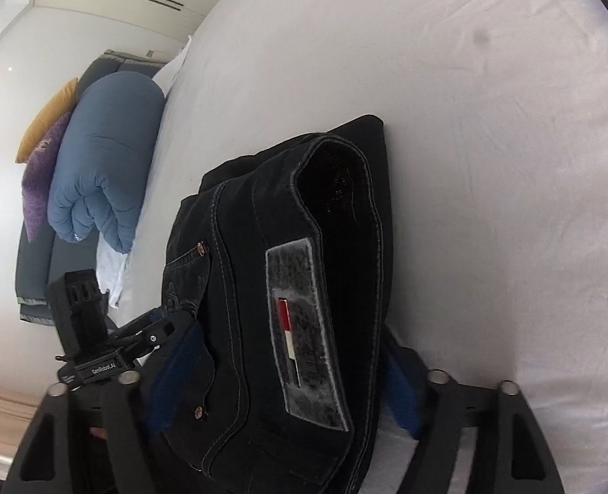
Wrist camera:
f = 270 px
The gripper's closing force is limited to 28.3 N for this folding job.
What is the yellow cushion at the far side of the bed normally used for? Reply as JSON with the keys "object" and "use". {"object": "yellow cushion", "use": "resting or leaning against for comfort"}
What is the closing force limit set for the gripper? 28.3 N
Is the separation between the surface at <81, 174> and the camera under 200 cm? yes
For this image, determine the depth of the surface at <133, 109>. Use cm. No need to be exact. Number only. 91
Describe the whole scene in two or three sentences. A folded dark garment with a grey patch lies on a pale sheet, with black gripper parts close to it at the bottom of the view. Another black device with white lettering is at the left. In the background there is a rolled blue bundle with yellow and purple cushions beside it.
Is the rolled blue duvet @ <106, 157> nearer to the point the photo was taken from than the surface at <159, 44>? yes
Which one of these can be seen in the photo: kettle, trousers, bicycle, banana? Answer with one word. Trousers
